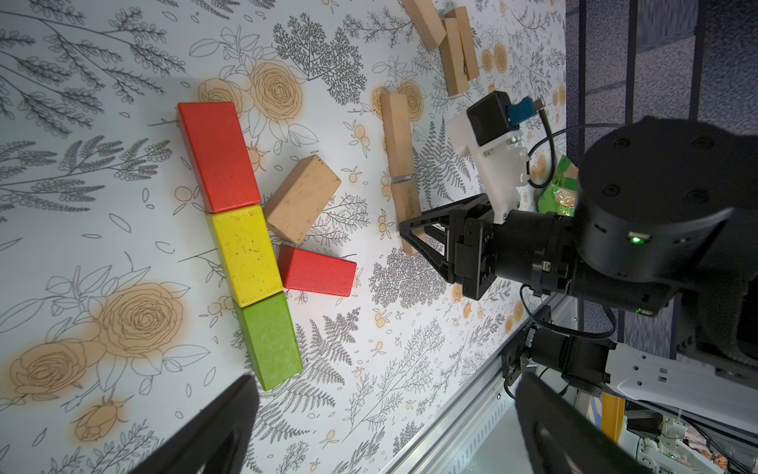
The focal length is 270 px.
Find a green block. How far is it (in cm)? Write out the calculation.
Pixel: (269, 339)
Edge pixels: (259, 301), (284, 381)
Apparent size = sqrt((284 - 259)^2 + (381 - 301)^2) = 84 px
Actual size ≈ 6.0 cm
Depth = focal length * actual size / apparent size = 270 * 6.0 / 84 = 19.3 cm
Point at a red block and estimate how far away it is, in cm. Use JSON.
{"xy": [217, 156], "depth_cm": 16.0}
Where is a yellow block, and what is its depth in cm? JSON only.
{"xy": [246, 254], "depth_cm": 17.3}
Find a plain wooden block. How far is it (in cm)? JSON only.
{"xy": [301, 198], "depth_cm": 19.4}
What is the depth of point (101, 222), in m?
0.15
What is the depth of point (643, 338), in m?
0.65
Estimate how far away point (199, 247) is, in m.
0.18
